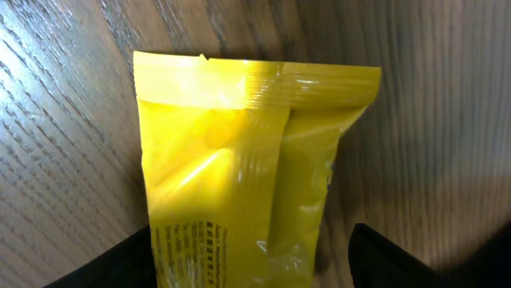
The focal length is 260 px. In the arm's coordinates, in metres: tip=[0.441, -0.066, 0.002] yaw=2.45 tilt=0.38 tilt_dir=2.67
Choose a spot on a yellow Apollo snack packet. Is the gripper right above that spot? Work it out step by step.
Yellow Apollo snack packet: at (245, 120)
Spot straight below the gripper: (255, 236)
Gap right in the image ≈ -0.008 m
Gap up in the image ≈ 0.048 m
Image right, in the arm's axes = (cos(yaw), sin(yaw)) = (cos(2.45), sin(2.45)) = (-0.770, 0.638)
Image up, in the arm's axes = (-sin(yaw), cos(yaw)) = (-0.638, -0.770)
Move = gap right × image right + gap up × image up = -0.008 × (-0.770, 0.638) + 0.048 × (-0.638, -0.770) = (-0.024, -0.042) m
Goal = tip + move = (0.441, -0.066) + (-0.024, -0.042) = (0.417, -0.108) m
Length of the move = √((-0.024)² + (-0.042)²) = 0.048 m
Lined up (within 0.02 m)? 0.048 ≥ 0.02, so no
